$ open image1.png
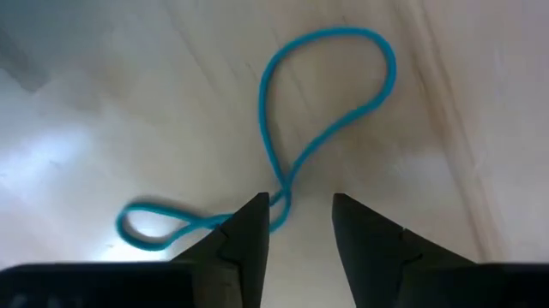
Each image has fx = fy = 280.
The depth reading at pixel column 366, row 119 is 100 mm.
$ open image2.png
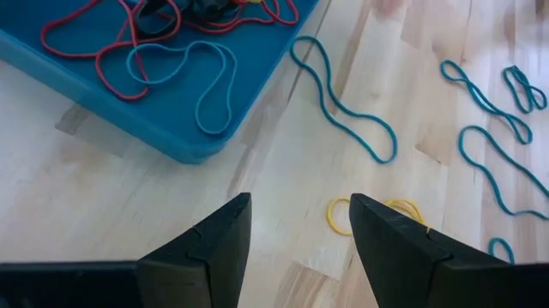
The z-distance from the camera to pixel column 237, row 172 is 207 mm.
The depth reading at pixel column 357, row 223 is 97 mm.
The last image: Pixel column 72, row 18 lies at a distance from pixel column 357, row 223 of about 236 mm.
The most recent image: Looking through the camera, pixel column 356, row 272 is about 215 mm away.
